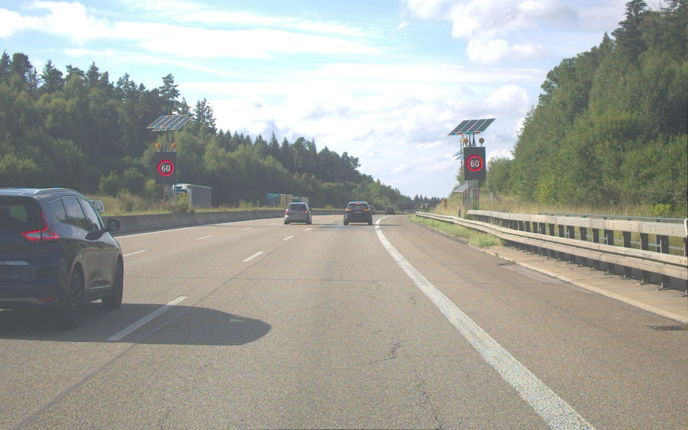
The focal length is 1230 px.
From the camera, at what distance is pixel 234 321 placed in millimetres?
15584

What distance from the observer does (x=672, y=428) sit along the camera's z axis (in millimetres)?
8450

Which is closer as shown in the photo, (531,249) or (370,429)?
(370,429)

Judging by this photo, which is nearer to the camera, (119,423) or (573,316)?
(119,423)

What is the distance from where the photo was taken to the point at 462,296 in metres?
20.2

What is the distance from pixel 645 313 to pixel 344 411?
9213 mm

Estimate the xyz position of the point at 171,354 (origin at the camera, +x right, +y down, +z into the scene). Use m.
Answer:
(-1.70, 1.43, 12.21)

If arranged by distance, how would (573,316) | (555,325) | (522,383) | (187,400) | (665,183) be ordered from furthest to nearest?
1. (665,183)
2. (573,316)
3. (555,325)
4. (522,383)
5. (187,400)

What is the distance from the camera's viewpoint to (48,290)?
487 inches

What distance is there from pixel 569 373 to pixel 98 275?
6337 millimetres

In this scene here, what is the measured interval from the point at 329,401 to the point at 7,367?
3.52 metres

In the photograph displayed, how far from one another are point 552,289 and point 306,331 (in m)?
8.17

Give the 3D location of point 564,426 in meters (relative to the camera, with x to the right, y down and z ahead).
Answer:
(1.55, 1.49, 8.52)

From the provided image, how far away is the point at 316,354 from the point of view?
12340mm

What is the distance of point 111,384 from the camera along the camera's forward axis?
33.5 feet

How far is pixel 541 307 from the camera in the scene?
1812 centimetres

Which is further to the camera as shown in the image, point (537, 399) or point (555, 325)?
point (555, 325)

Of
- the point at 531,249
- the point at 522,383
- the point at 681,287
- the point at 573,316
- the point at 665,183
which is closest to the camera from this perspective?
the point at 522,383

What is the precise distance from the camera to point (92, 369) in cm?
1112

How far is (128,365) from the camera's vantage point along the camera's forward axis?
1119 cm

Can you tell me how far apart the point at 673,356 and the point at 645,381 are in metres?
1.83

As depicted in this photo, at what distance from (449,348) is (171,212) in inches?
2353

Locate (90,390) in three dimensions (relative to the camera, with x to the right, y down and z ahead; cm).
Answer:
(-203, 144, 990)
